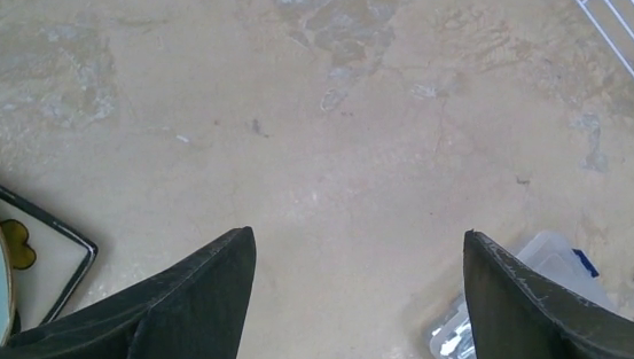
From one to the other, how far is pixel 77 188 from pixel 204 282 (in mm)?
290

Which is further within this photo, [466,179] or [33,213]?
[466,179]

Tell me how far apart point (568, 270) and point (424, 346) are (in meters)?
0.128

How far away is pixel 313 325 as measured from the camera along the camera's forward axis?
380 millimetres

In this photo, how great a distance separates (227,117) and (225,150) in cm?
2.5

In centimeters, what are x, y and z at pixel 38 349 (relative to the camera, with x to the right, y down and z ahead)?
(-3.7, 2.2, 7.2)

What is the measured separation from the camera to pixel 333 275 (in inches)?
15.13

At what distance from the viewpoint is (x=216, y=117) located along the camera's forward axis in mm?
380

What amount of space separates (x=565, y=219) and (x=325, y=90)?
23.9 cm

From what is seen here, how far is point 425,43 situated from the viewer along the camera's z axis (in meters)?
0.406

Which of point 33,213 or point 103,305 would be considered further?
point 33,213

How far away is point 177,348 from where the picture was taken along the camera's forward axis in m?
0.097

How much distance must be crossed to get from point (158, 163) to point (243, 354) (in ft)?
0.496

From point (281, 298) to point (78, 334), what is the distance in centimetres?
30.4

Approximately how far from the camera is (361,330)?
0.385 metres

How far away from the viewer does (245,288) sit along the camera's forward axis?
0.471 feet

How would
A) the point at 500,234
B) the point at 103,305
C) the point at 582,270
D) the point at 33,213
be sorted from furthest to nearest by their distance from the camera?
the point at 500,234
the point at 582,270
the point at 33,213
the point at 103,305

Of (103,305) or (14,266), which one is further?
(14,266)

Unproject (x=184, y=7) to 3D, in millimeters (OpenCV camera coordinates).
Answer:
(-99, -130, 382)

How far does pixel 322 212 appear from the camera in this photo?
1.267 ft

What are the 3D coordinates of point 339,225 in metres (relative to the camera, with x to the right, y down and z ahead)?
(0.019, 0.035, 0.387)

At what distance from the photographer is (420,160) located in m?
0.399

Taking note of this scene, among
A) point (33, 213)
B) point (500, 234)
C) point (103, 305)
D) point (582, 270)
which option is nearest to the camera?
point (103, 305)
